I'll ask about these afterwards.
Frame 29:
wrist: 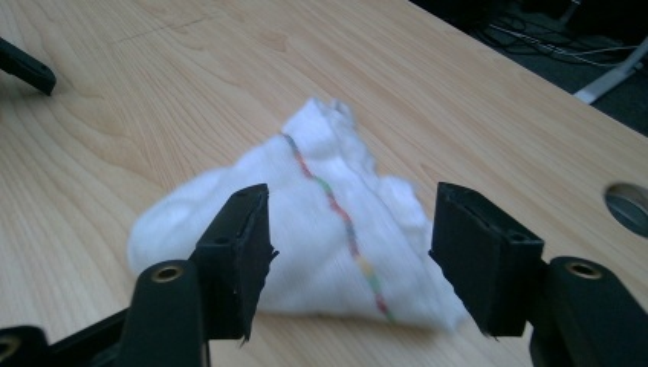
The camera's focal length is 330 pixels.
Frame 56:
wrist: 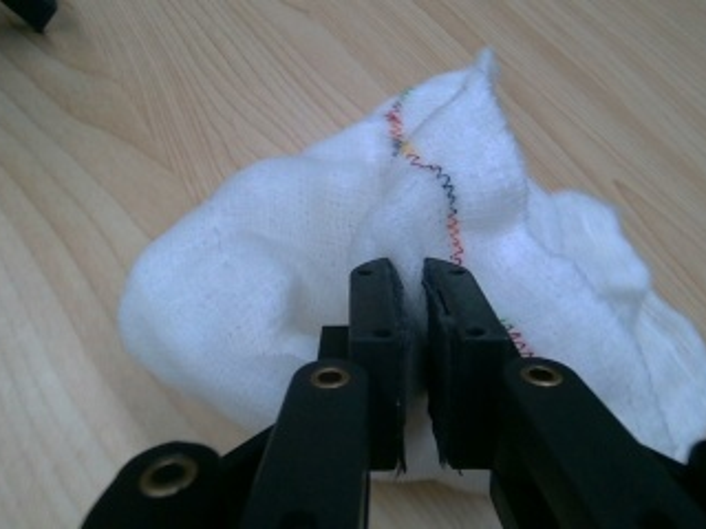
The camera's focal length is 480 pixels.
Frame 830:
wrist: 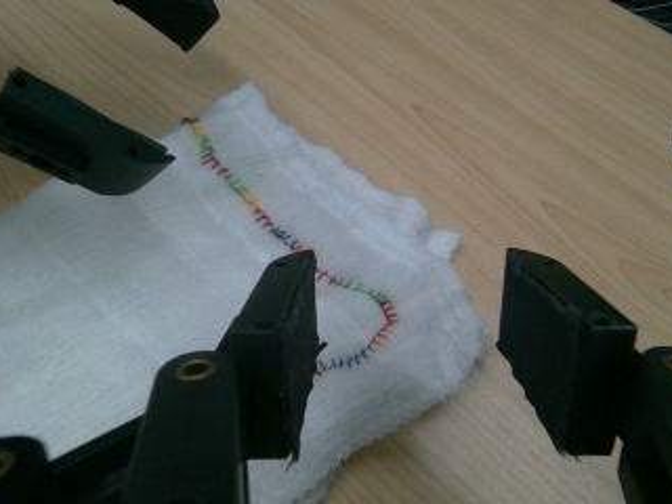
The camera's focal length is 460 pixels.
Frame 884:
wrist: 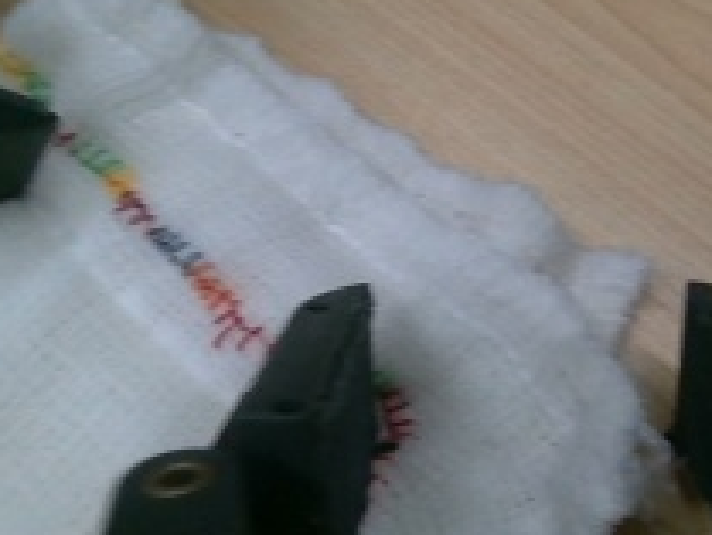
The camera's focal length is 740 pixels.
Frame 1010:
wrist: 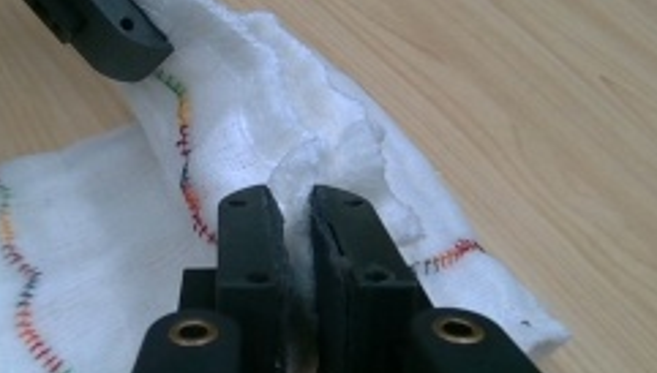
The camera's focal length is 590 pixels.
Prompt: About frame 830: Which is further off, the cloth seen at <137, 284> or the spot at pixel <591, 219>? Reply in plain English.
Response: I'd go with the spot at pixel <591, 219>.

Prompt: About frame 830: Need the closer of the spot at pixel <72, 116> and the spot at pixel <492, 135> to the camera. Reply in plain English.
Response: The spot at pixel <72, 116>.

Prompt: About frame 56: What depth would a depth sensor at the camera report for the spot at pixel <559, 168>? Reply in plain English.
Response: Approximately 0.203 metres.

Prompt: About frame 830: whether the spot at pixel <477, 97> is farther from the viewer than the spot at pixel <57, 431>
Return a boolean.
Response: True

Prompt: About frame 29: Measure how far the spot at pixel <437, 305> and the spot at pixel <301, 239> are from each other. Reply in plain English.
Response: 0.079 metres or so.

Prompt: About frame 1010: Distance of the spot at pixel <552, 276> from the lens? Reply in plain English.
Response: I'd say 0.208 metres.

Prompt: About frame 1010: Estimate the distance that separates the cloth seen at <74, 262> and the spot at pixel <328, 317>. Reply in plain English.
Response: approx 0.118 metres

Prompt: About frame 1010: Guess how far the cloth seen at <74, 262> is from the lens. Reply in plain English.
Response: Maybe 0.173 metres.

